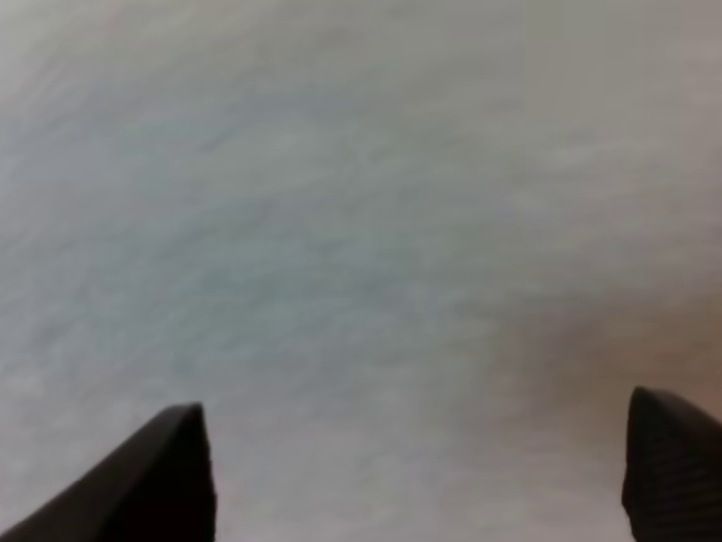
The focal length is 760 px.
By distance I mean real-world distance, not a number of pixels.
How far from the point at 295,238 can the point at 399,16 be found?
10.9 centimetres

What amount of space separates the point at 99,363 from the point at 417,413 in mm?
139

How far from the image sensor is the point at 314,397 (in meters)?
0.302

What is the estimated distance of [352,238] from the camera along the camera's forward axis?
1.036 feet

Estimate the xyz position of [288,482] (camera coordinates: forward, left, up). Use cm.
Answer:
(29.6, 2.8, -8.2)

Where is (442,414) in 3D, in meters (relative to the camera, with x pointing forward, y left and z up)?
(0.289, -0.031, -0.055)

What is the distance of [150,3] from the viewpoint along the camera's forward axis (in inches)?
14.46

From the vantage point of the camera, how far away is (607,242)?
0.962 ft

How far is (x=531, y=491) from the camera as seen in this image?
0.901ft

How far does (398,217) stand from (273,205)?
5.5cm

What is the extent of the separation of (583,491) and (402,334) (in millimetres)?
87

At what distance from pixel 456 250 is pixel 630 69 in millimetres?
104

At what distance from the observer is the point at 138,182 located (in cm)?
34.5

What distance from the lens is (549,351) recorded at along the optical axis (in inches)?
11.26

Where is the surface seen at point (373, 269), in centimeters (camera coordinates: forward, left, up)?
(31.0, -0.5, 0.1)

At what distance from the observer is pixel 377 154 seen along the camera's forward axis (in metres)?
0.324

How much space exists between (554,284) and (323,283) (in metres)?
0.092

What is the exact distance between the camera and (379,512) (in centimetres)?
28.5
